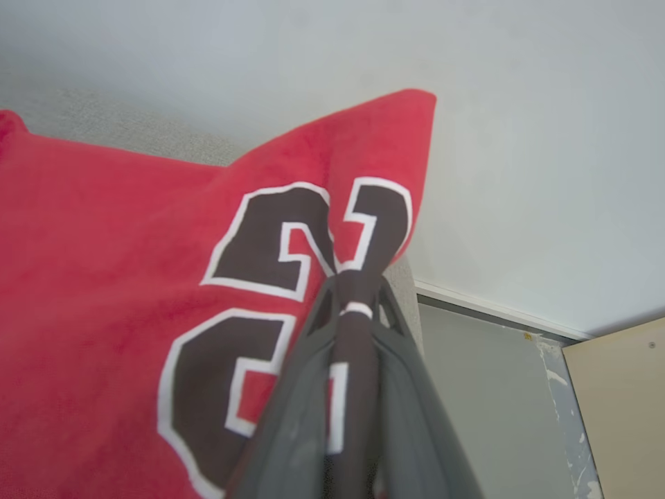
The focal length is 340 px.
Question: I need to know if the spot at (251, 77) is closer than 200 mm to the camera.
Answer: No

Question: I need to know if the spot at (433, 41) is closer than 540 mm to the camera.
Answer: Yes

Question: I need to know if the spot at (605, 244) is closer than 200 mm to the camera.
Answer: No

Question: I need to know if the spot at (422, 57) is closer than 200 mm to the camera.
Answer: No

Question: I need to know if the spot at (21, 17) is closer than 600 mm to the camera.
Answer: Yes

Question: I need to know if the spot at (78, 23) is closer than 580 mm to the camera.
Answer: Yes

Question: Can you tell how far the spot at (610, 277) is from the camera (millimetres)? Roughly is fine.
Answer: 517 mm

